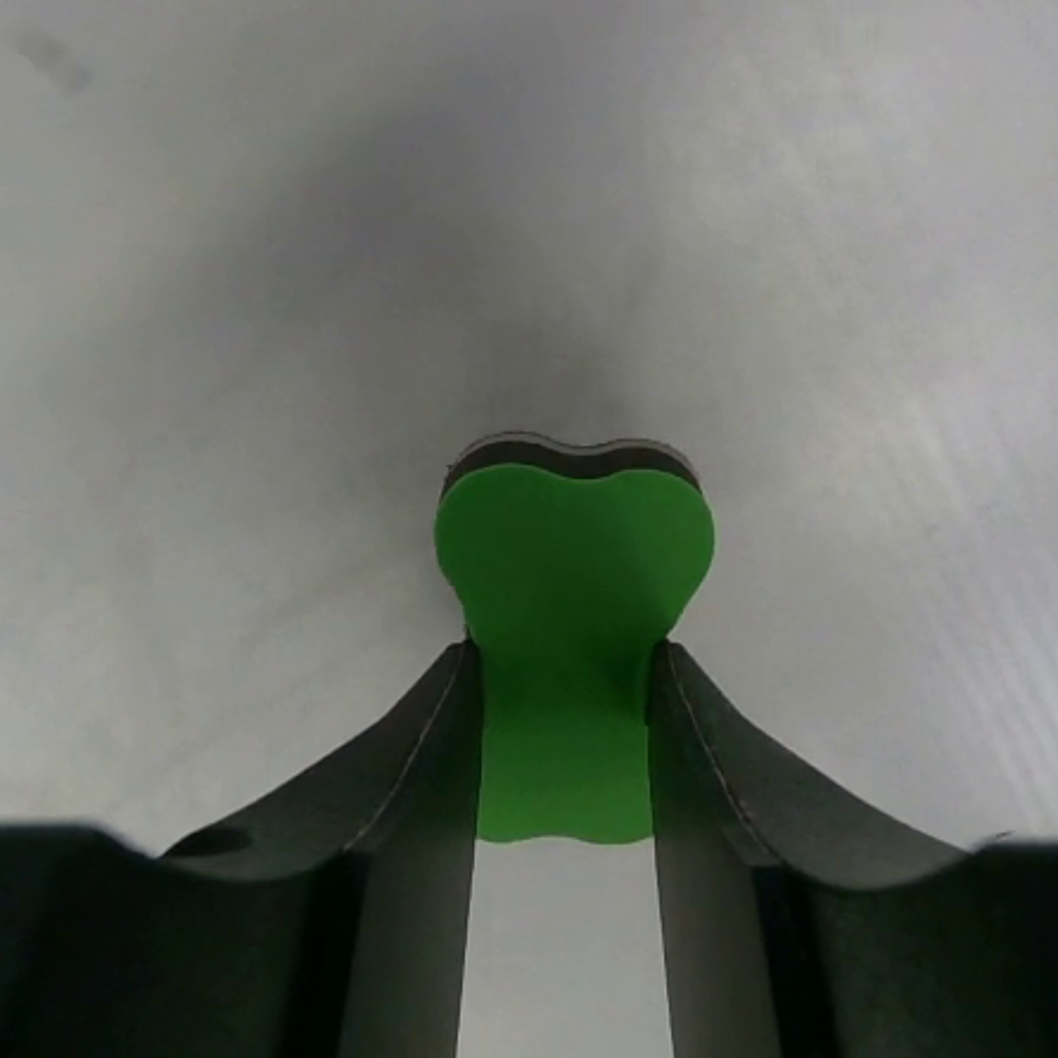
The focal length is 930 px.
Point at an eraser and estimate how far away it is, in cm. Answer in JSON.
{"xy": [570, 572], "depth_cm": 14.2}
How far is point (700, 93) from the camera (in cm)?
15.6
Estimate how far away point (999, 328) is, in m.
0.166
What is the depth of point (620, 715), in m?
0.151
